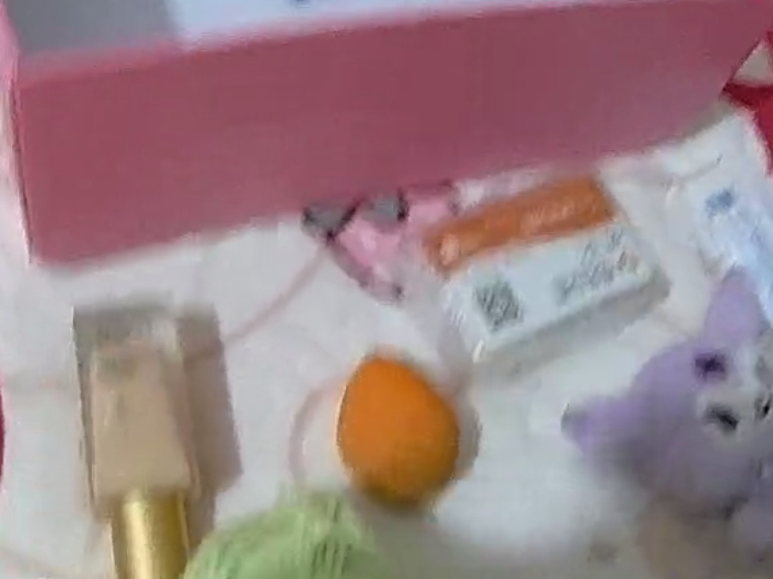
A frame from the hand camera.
### Which would need the larger protective sleeve, the pink box at (354, 123) or the orange sponge?
(A) the pink box
(B) the orange sponge
(A) the pink box

### Taking the top-left corner as the origin, which would have the minimum y pixel coordinate, the purple plush or the white-and-orange packet at (543, 271)?
(A) the white-and-orange packet
(B) the purple plush
(A) the white-and-orange packet

### If the orange sponge slides right in the image, does the sideways gap between it and the gold bottle at (145, 447) get smaller?
(A) no
(B) yes
(A) no

### Which way, left or right, should the gold bottle at (145, 447) be pushed, as seen from the camera, to bring it to the middle of the picture?
(A) left
(B) right
(B) right

### Would a sleeve tailored to the pink box at (354, 123) be too loose on the orange sponge?
(A) no
(B) yes
(B) yes

### Is it false or true that the purple plush lies on the side of the orange sponge opposite the left?
(A) true
(B) false
(A) true

